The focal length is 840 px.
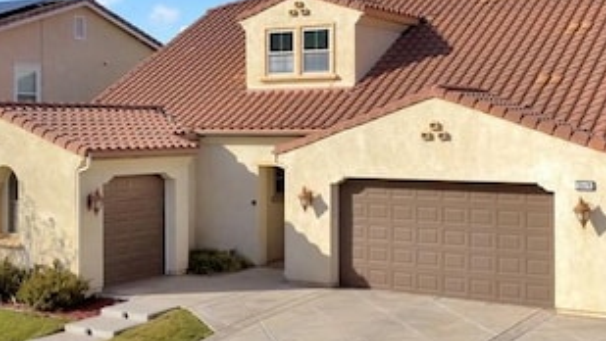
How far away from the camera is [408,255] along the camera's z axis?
16.7 metres

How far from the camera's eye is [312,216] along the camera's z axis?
57.7 ft

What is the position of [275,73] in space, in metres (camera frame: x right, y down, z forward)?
(-0.71, -2.51, 21.49)

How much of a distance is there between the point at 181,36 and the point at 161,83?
3.48 metres

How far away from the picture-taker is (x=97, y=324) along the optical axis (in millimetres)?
14821

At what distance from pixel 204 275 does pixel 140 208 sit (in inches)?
82.6

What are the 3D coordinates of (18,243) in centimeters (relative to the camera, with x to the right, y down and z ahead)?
(-599, 154, 1760)

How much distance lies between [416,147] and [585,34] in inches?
214

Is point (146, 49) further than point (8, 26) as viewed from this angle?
Yes

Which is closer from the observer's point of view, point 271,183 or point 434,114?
point 434,114

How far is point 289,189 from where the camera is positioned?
17899 mm

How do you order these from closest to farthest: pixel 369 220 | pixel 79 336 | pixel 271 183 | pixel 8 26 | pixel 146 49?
pixel 79 336 → pixel 369 220 → pixel 271 183 → pixel 8 26 → pixel 146 49

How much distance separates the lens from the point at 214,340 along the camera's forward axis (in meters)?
13.7

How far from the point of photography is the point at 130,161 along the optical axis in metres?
17.9

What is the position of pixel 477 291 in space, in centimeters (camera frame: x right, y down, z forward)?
(328, 226, 1589)

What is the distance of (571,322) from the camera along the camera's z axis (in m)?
14.3

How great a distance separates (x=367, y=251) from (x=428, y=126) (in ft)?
9.62

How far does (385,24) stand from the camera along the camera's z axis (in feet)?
69.4

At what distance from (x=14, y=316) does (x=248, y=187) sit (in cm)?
640

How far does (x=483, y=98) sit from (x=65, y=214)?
8.59m

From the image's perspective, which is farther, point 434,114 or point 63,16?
point 63,16

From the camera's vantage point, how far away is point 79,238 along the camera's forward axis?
16.7 m

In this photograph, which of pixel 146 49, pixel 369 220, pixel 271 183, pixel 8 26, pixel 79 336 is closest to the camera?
pixel 79 336
